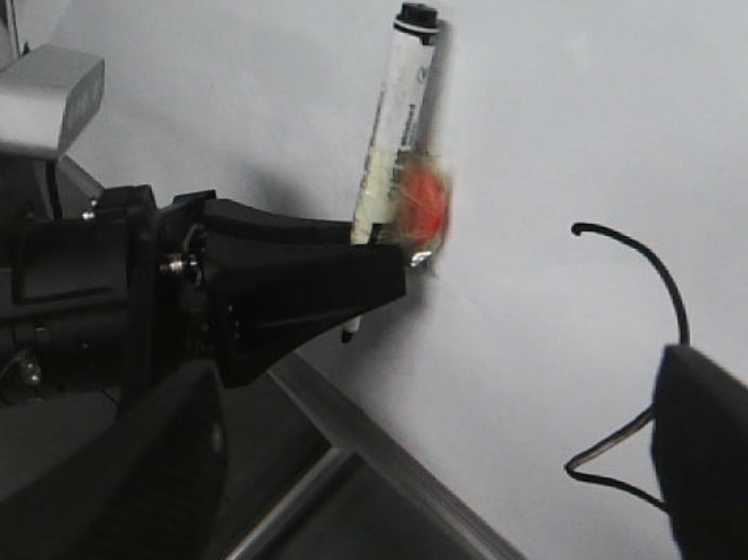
Query: In the gripper's own coordinates, how far up or down is the marker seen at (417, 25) from its approach axis (cm)?
Result: About 3.6 cm up.
Query: How far to the left or right of where the gripper is pointing is the marker (cm)?
Result: For the marker: 0.5 cm to the left.
Query: Is the marker still farther away than 40 cm along the line the tool tip is pointing?
Result: No.
